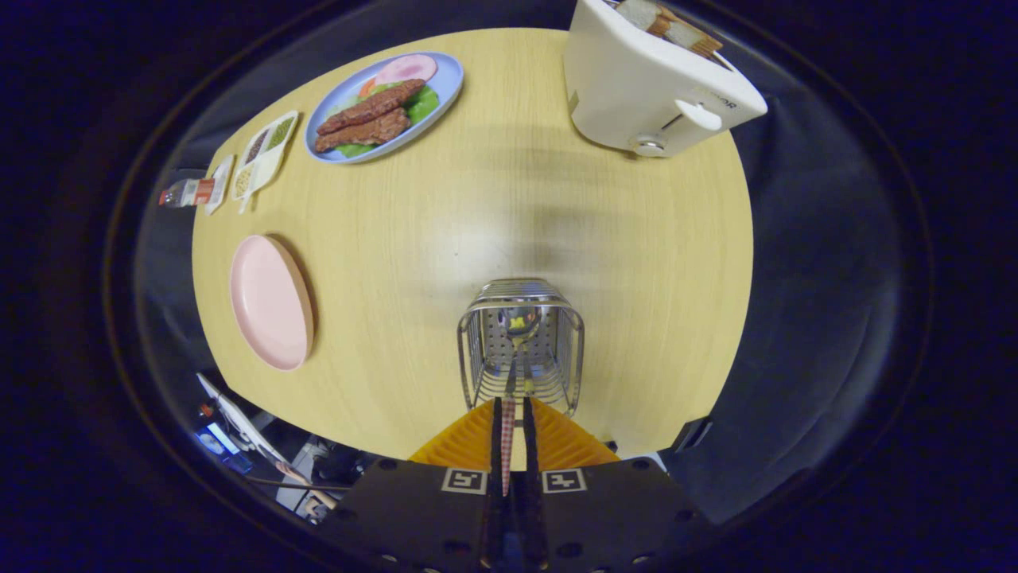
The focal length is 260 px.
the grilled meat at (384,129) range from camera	17.7 centimeters.
